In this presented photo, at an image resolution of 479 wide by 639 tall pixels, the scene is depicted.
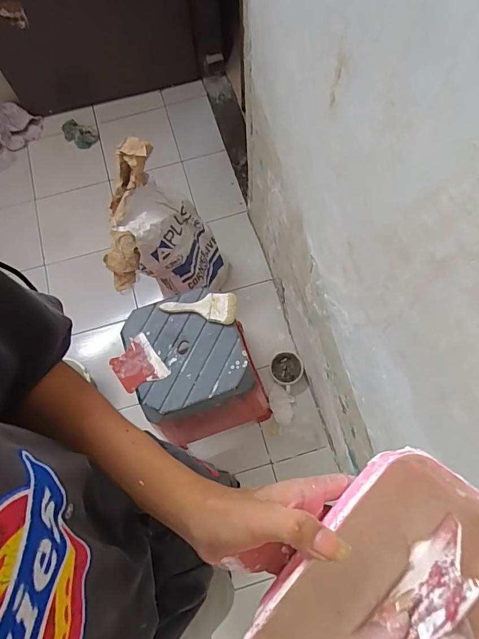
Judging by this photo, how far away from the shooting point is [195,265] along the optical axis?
1.300m

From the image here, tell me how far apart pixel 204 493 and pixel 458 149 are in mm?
353

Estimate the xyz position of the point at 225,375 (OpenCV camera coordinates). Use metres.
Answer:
(-0.033, 0.126, 0.943)

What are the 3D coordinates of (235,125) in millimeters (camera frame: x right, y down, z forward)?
(-18, -831, 1777)

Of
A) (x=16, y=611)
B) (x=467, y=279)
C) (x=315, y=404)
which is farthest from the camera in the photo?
(x=315, y=404)

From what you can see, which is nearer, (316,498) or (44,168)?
(316,498)

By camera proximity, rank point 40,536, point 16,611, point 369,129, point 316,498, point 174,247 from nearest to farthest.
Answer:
point 16,611 < point 40,536 < point 316,498 < point 369,129 < point 174,247

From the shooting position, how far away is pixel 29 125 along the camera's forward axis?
1.691 m

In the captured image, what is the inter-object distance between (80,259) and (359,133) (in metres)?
1.294

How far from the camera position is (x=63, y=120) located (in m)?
1.735

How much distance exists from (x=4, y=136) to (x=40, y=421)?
1732 millimetres

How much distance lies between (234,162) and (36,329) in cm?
156.5

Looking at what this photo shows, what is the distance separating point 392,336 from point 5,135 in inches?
68.63

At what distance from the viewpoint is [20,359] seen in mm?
357

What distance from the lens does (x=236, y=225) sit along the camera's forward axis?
1.640 meters

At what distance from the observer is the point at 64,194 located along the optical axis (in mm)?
1676

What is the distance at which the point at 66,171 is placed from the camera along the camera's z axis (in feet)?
5.540

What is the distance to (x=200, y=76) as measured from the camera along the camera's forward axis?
6.261ft

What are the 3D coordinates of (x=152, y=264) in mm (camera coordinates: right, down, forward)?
(-250, -157, 1196)

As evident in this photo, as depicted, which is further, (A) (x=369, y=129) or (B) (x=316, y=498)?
(A) (x=369, y=129)

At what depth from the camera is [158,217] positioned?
1136mm

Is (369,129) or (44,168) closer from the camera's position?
(369,129)

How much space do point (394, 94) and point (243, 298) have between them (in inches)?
44.85
